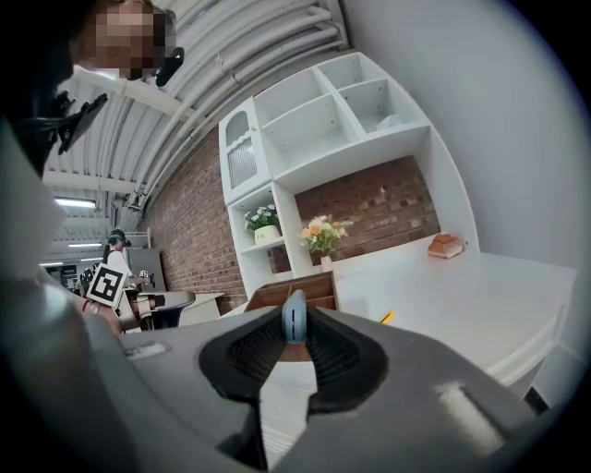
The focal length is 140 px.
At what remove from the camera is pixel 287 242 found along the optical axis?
547 millimetres

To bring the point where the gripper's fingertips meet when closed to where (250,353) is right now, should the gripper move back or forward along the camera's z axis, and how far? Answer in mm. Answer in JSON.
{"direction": "back", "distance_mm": 45}

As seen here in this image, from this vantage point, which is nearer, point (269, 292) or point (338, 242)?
point (269, 292)

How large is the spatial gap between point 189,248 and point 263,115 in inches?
58.81

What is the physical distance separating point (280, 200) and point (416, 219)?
28.42 inches

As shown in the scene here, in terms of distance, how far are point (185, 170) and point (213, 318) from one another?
5.933ft

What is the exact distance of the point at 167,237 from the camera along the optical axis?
1.616 m

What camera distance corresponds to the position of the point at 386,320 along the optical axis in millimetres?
228

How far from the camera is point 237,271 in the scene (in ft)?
3.514

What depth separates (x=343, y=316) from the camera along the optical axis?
0.086m

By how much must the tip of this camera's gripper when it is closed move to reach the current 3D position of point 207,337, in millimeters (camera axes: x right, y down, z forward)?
(-37, -3, -54)

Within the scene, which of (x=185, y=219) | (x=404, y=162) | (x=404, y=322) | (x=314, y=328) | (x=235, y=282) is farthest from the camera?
(x=185, y=219)

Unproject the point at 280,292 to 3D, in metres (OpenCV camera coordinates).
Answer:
(-0.038, 0.131, 0.312)

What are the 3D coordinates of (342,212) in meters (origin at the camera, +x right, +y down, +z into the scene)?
(0.261, -0.141, 0.768)

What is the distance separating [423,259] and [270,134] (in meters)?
0.962

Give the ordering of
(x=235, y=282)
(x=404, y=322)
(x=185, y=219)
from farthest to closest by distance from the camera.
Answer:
(x=185, y=219), (x=235, y=282), (x=404, y=322)

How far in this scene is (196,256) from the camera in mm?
1302

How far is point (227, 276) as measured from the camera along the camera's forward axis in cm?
111.8

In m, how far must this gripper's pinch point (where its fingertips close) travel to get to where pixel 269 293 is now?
0.235

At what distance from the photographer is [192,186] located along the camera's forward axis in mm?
1346

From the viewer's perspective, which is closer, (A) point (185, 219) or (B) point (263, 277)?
(B) point (263, 277)

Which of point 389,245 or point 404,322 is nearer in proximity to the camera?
point 404,322

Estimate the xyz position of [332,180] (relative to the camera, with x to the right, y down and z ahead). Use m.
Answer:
(0.218, -0.335, 0.784)

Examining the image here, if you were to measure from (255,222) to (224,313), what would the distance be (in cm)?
106.8

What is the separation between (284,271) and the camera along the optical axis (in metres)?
0.900

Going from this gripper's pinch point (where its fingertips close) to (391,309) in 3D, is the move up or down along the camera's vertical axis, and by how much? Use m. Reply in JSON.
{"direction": "down", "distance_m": 0.115}

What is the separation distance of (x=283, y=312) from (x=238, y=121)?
1.001 meters
